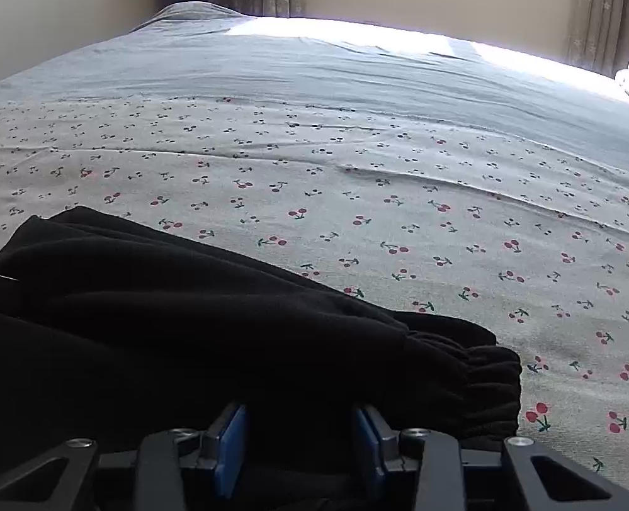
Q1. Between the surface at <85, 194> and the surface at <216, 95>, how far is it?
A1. roughly 27.0 centimetres

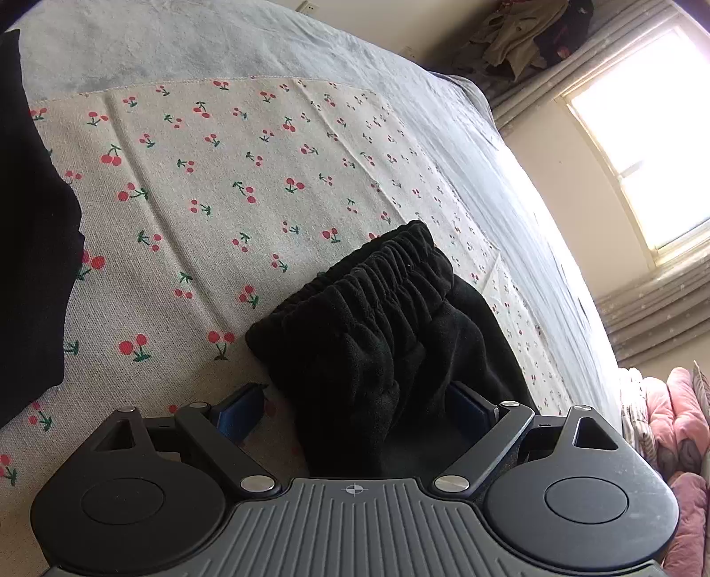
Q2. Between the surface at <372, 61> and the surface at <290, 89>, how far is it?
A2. roughly 33.9 centimetres

